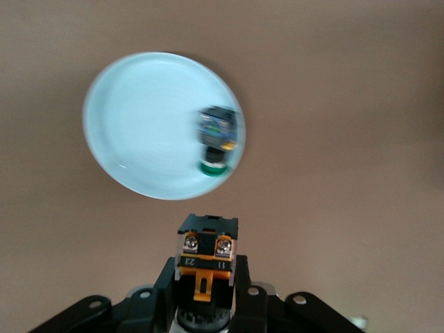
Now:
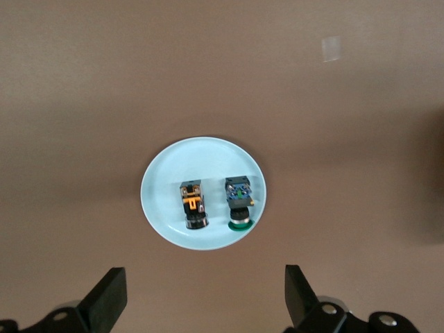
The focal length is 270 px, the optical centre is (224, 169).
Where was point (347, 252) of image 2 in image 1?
[353, 200]
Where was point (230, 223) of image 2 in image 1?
[203, 165]
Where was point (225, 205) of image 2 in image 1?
[197, 145]
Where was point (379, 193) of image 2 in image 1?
[397, 124]
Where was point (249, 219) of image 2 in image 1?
[225, 164]
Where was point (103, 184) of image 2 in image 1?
[44, 125]
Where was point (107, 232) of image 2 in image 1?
[64, 183]
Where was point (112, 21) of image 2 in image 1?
out of view
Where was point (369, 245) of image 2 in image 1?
[381, 190]
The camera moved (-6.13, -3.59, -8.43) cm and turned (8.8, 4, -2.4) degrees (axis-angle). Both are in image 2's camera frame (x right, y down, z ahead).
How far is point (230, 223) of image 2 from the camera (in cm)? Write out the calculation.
Match in image 1: (203, 165)
Lens distortion: small
Without the rotation = (203, 165) rotated by (-8.8, -4, 2.4) degrees = (183, 206)
Parallax in x = 183 - 230 = -47 px
Pixels from centre = 183 - 224 = -41 px
Depth = (focal length * move right - pixels from centre * move ahead) / parallax = (270 * (-6.13) - (-41) * (-8.43)) / (-47) = (-1655.1 - 345.63) / (-47) = -2000.73 / (-47) = 42.6 cm
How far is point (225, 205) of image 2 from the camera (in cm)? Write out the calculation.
Match in image 1: (197, 145)
Lens distortion: small
Without the rotation = (197, 145) rotated by (-8.8, -4, 2.4) degrees = (178, 185)
Parallax in x = 178 - 225 = -47 px
Pixels from centre = 178 - 224 = -46 px
Depth = (focal length * move right - pixels from centre * move ahead) / parallax = (270 * (-6.13) - (-46) * (-8.43)) / (-47) = (-1655.1 - 387.78) / (-47) = -2042.88 / (-47) = 43.5 cm
